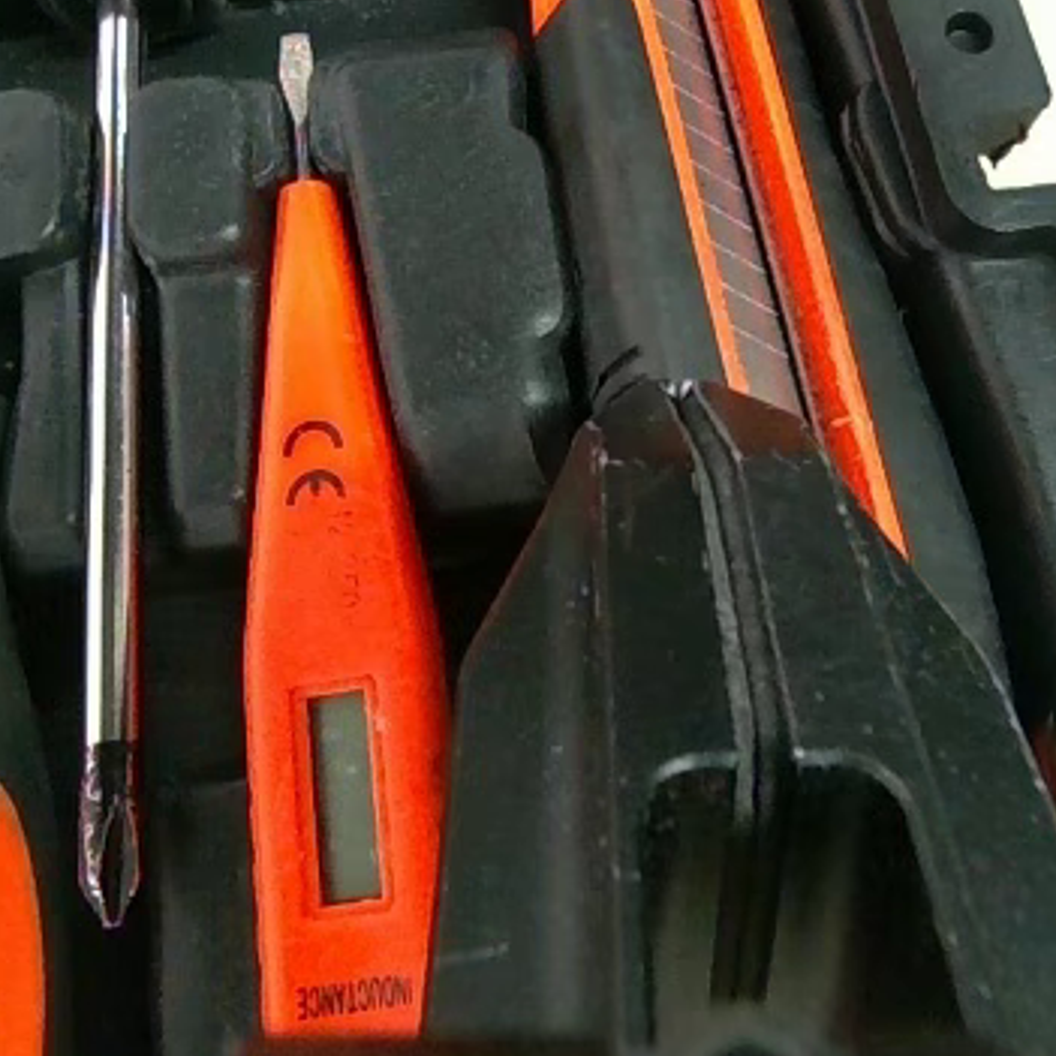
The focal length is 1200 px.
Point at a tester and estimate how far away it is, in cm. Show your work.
Location: (338, 666)
Edge pixels: (251, 538), (416, 538)
Span in the image = 416 - 251 = 165 px
Actual span ~ 1.5 cm
Distance = focal length * actual span / span in the image = 1200 * 1.5 / 165 = 10.9 cm
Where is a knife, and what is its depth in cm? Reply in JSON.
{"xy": [675, 124], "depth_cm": 11.8}
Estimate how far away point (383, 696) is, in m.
0.10
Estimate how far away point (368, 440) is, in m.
0.11
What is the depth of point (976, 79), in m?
0.12
